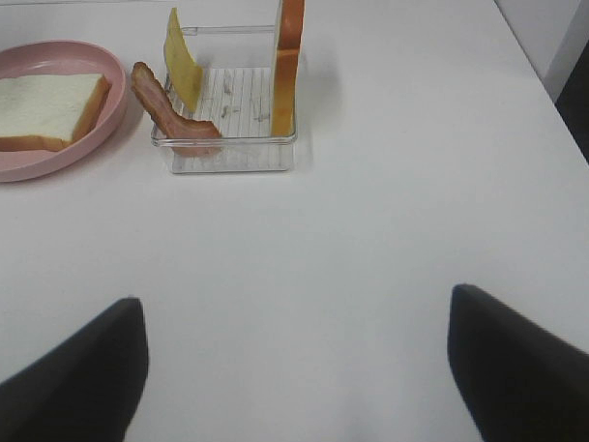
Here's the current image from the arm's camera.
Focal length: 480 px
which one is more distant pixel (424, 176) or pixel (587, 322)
Of pixel (424, 176) and pixel (587, 322), the one with the larger depth is pixel (424, 176).
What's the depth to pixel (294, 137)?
The camera sees pixel (294, 137) at a depth of 17.3 in.
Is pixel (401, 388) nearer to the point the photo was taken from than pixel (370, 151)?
yes
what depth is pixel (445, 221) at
From the viewpoint of this photo, pixel (445, 221) is 17.0 in away.
